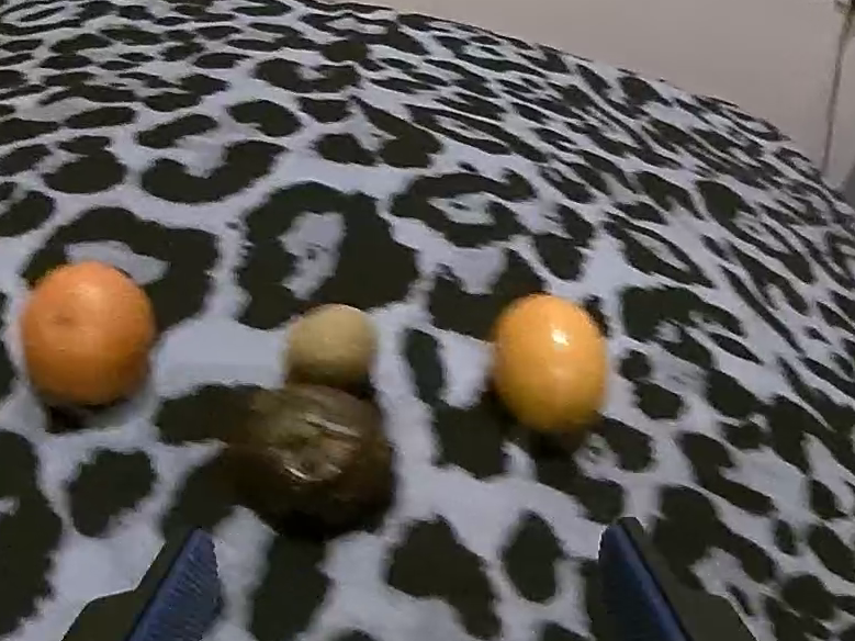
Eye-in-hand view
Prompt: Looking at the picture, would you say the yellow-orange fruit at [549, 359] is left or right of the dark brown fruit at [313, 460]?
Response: right

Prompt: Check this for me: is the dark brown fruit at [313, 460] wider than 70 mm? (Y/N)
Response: N

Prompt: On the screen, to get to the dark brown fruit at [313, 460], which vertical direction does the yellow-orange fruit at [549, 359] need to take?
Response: down

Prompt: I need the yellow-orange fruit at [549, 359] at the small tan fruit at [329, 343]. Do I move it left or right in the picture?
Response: left

